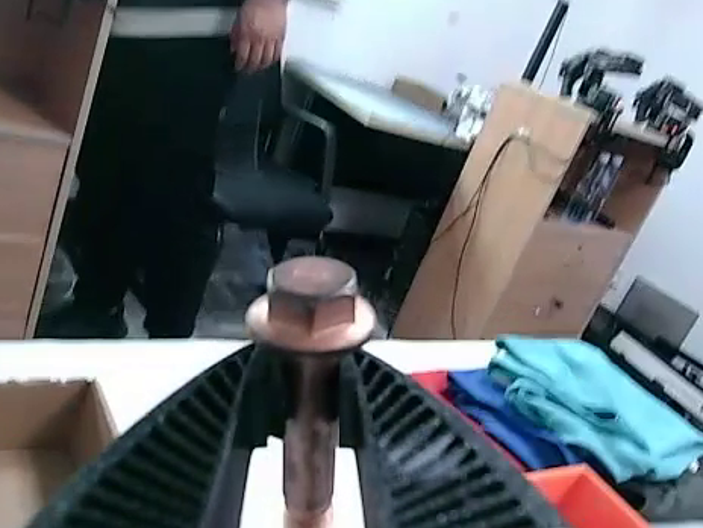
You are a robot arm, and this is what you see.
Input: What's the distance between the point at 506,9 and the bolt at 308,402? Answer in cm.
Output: 277.5 cm
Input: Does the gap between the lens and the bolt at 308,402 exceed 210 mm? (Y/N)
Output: N
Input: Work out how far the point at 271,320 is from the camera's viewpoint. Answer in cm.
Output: 12.3 cm
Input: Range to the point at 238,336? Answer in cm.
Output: 181.2 cm
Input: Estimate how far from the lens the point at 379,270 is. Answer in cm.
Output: 256.7 cm
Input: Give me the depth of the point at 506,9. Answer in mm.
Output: 2637 mm
